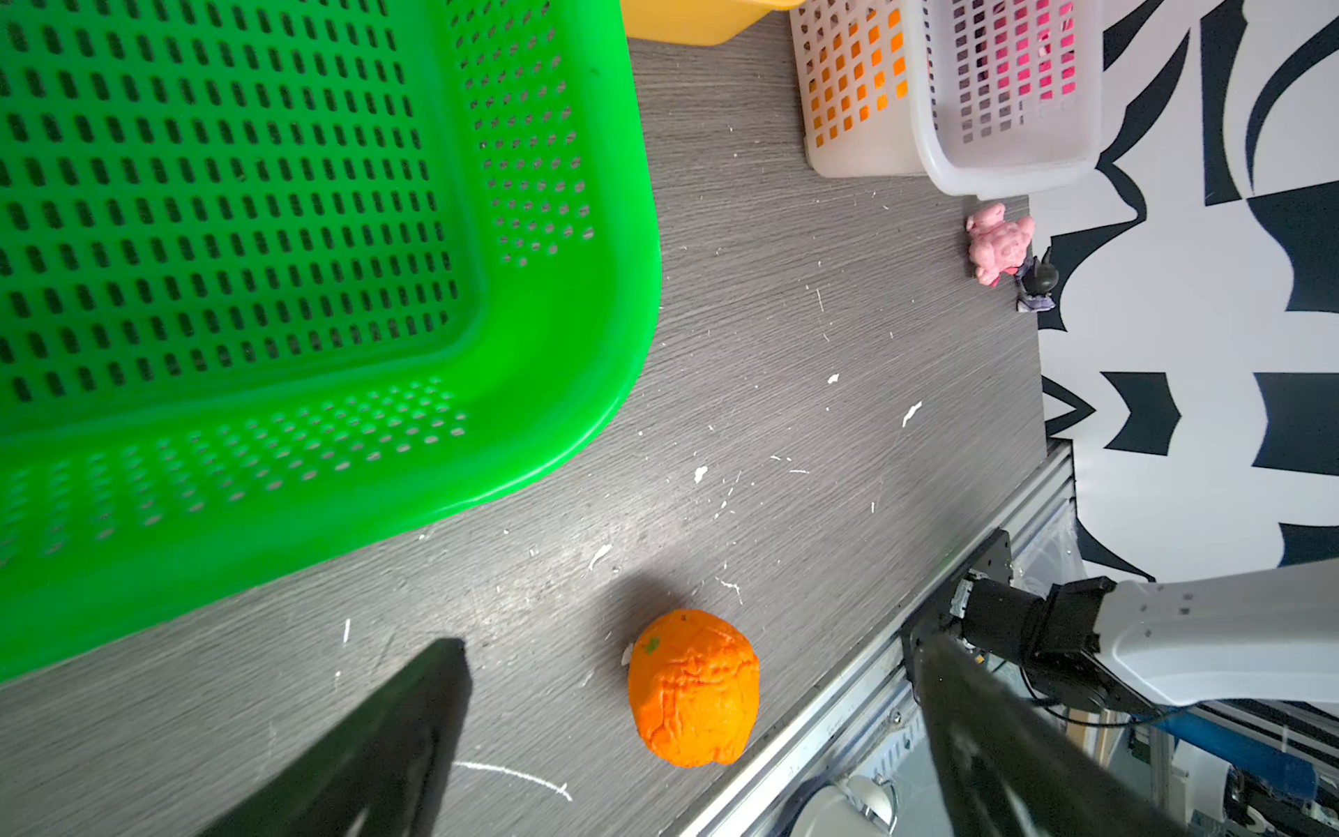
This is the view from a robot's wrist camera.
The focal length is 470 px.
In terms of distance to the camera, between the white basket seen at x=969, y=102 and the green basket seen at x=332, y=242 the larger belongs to the white basket.
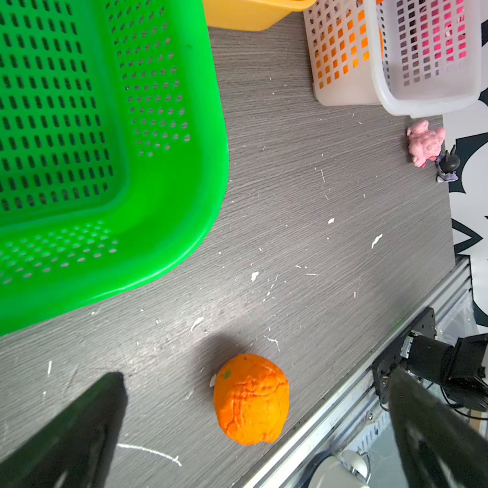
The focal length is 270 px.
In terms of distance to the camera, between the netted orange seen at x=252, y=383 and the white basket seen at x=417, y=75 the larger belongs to the white basket.
